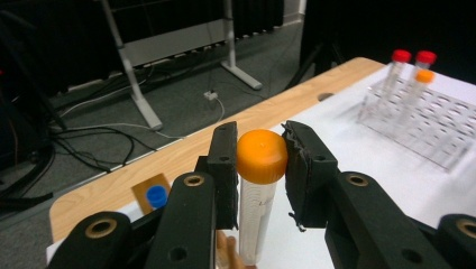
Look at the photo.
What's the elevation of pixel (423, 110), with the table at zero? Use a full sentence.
Measured up from the table, pixel (423, 110) is at 6.8 centimeters.

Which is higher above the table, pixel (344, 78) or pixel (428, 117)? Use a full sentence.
The one that's higher is pixel (428, 117).

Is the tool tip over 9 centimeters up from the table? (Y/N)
Y

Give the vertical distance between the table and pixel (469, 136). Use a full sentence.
Pixel (469, 136) is 6.3 centimeters above the table.

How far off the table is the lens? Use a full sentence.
The camera is 28.4 centimeters above the table.

